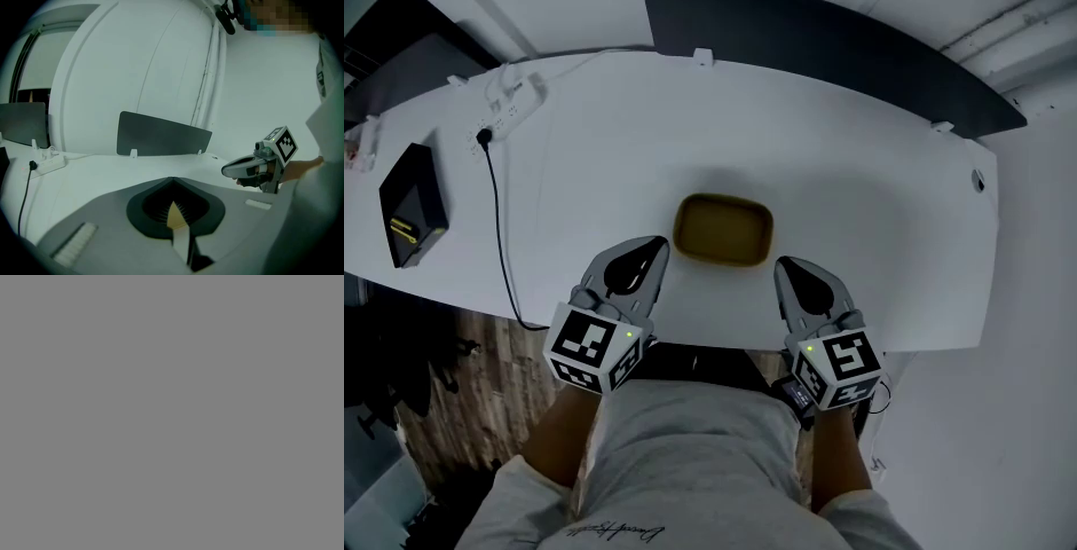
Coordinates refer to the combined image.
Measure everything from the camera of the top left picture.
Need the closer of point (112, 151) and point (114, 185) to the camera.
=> Point (114, 185)
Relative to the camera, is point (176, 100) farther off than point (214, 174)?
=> Yes
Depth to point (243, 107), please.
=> 68.2cm
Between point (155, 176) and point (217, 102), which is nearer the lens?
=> Point (155, 176)
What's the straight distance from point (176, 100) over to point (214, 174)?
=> 61.8cm
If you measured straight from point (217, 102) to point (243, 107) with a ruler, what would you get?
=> 29.8cm
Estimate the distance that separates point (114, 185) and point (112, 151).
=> 29.9cm
